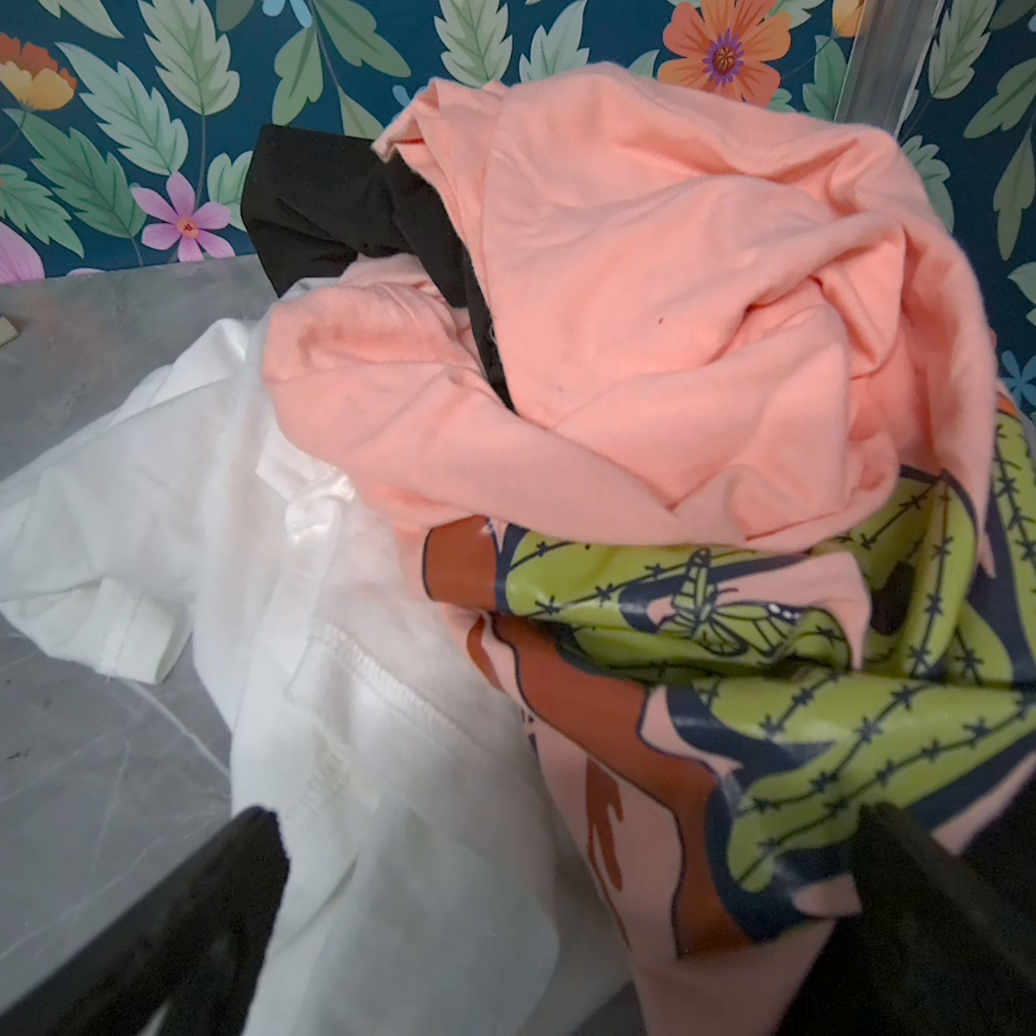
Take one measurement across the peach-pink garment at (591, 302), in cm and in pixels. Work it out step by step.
Actual size ≈ 19.1 cm
Edges: (340, 281), (988, 336)
Size in pixels = sqrt((988 - 340)^2 + (336 - 281)^2) = 650 px
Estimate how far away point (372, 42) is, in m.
0.349
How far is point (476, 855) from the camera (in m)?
0.133
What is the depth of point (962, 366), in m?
0.148
